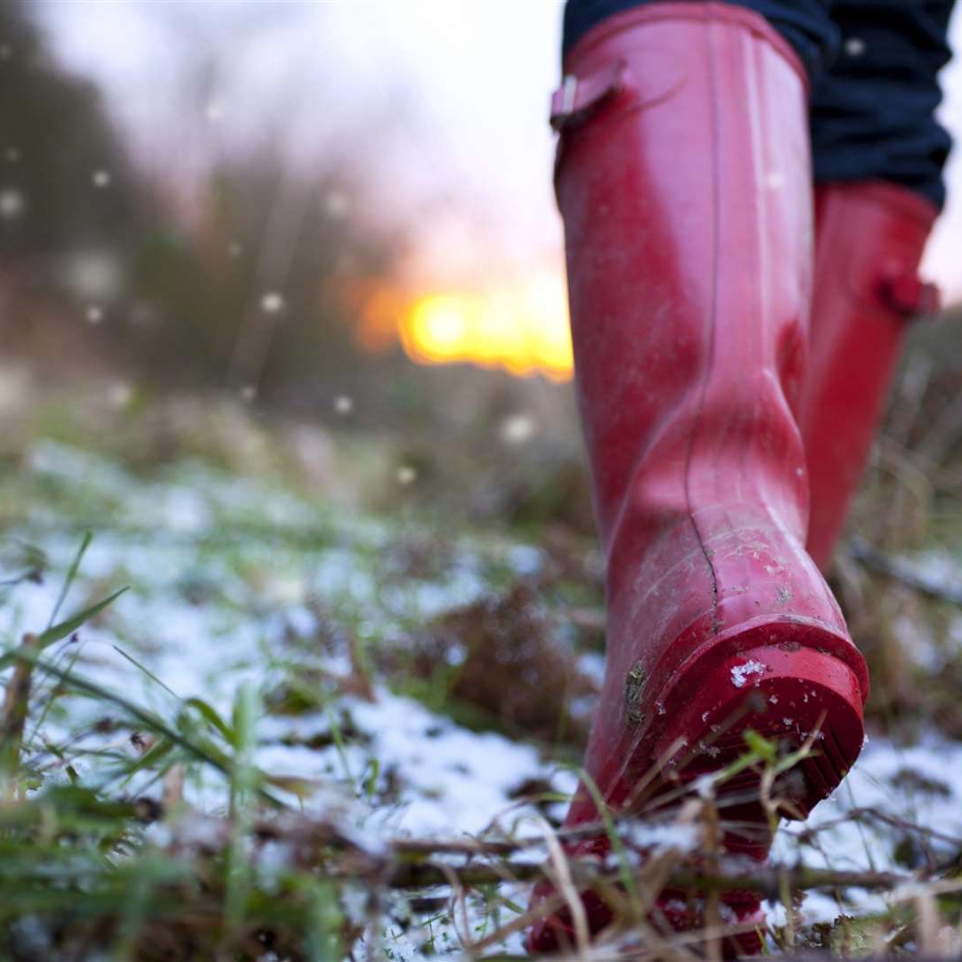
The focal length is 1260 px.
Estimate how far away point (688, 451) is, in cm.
62.4
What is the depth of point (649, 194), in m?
0.662
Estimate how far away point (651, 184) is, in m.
0.662
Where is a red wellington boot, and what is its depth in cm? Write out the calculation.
Position in the image: (854, 333)
Opposite edges: (820, 564), (881, 181)
Span in the image = √((881 - 820)² + (564 - 181)²) = 388 px
Actual span ≈ 25.0 cm
Distance = focal length · actual span / span in the image = 1260 · 25.0 / 388 = 81.2 cm
